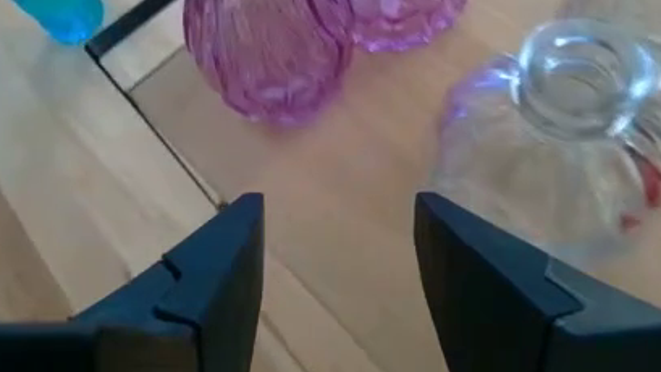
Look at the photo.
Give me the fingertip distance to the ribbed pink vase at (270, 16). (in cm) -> 8.0 centimetres in a straight line.
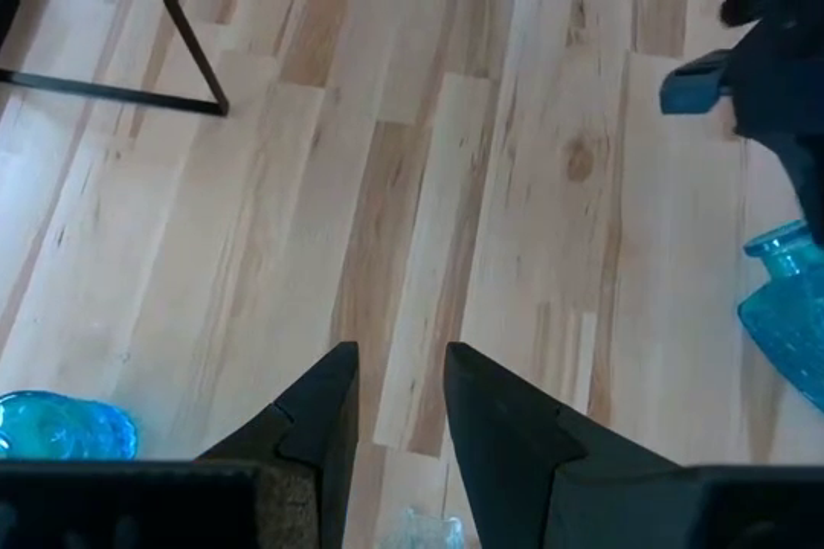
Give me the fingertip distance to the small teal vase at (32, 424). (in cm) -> 23.8 centimetres in a straight line.
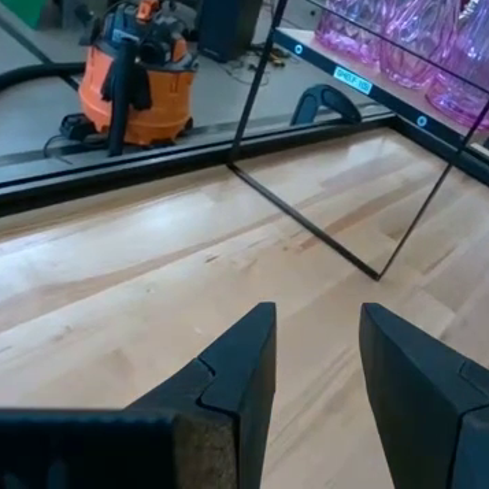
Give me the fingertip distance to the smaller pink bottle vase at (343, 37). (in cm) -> 35.0 centimetres in a straight line.
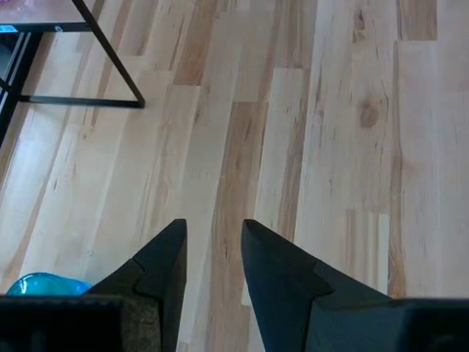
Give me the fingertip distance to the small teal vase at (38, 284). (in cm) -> 24.1 centimetres in a straight line.
